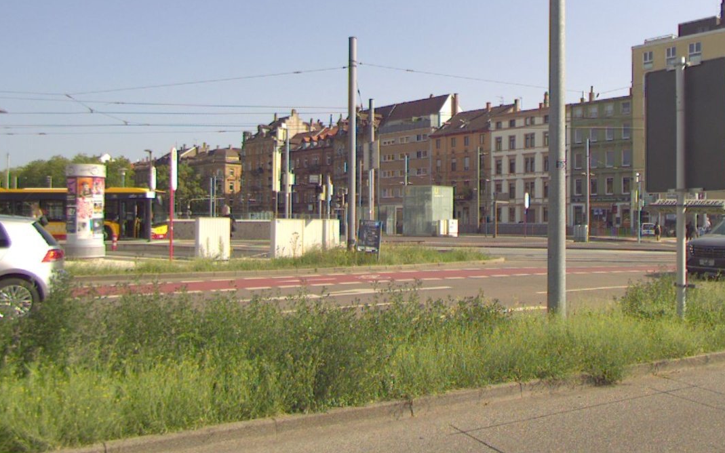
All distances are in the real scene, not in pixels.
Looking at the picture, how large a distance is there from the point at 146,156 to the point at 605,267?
81.9 ft

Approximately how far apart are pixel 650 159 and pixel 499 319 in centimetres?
338

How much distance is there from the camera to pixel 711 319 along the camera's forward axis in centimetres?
678

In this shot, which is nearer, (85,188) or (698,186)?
(698,186)

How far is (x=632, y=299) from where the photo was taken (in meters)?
9.71

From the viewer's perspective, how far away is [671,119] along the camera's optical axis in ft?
27.0

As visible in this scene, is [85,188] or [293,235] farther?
[85,188]

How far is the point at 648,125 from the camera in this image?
8.70m

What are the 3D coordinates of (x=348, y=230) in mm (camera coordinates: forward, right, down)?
(22198, -436, 99)

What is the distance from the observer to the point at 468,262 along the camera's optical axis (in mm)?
18796

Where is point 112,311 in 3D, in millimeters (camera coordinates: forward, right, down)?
(5828, -2076, 683)

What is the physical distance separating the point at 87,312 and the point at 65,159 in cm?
1617

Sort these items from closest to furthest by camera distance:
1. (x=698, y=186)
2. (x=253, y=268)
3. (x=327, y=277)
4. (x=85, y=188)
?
(x=698, y=186) < (x=327, y=277) < (x=253, y=268) < (x=85, y=188)

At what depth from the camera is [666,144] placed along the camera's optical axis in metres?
8.42

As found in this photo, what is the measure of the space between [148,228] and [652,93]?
3287 centimetres

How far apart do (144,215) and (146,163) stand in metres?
3.49

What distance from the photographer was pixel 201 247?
58.4ft

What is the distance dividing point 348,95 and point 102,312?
1693 centimetres

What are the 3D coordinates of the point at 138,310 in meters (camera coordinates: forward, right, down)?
(6.16, -1.98, 0.71)

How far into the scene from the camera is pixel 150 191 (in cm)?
3514

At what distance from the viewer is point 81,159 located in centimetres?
2074

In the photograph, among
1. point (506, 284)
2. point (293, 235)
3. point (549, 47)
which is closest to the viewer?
point (549, 47)

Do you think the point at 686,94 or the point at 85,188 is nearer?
the point at 686,94
